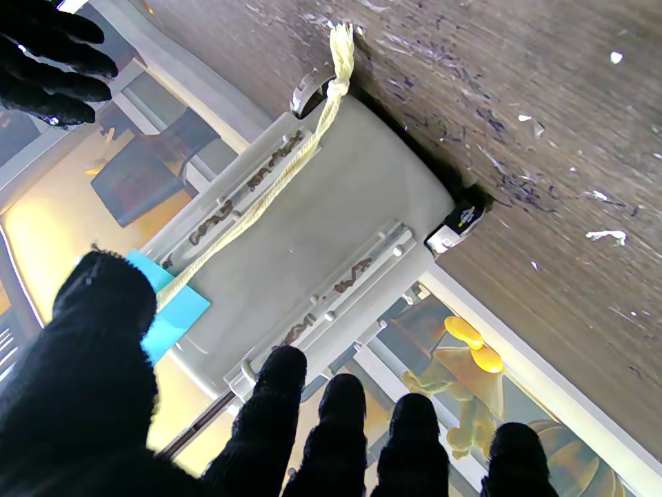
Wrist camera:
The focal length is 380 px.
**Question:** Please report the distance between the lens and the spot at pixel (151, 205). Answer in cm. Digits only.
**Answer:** 71.3

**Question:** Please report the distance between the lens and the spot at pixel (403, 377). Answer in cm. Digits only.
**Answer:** 47.5

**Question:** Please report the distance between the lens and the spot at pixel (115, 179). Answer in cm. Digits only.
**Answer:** 75.5

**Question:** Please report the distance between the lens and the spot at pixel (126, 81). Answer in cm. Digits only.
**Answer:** 86.7

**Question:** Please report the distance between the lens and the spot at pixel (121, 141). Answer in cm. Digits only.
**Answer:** 79.9

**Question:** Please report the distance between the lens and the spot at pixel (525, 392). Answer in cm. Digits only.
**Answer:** 45.3

